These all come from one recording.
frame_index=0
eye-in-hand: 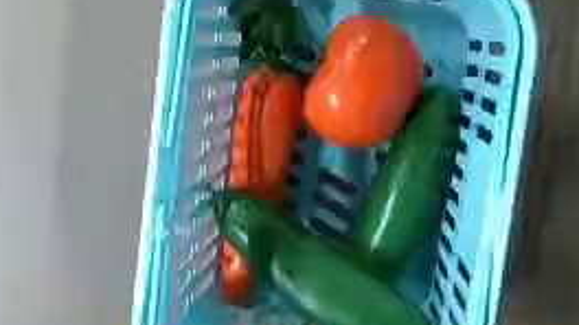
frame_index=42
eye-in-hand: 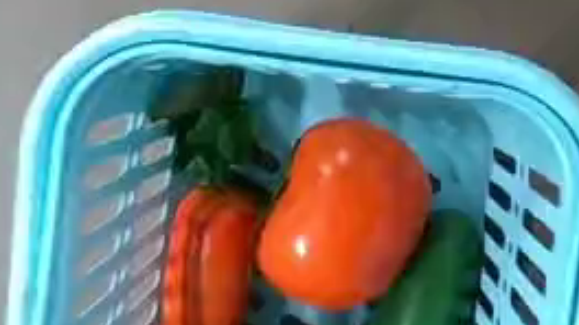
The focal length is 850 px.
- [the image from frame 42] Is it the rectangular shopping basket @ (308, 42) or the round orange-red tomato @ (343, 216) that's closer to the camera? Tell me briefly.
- The rectangular shopping basket, by the look of it.
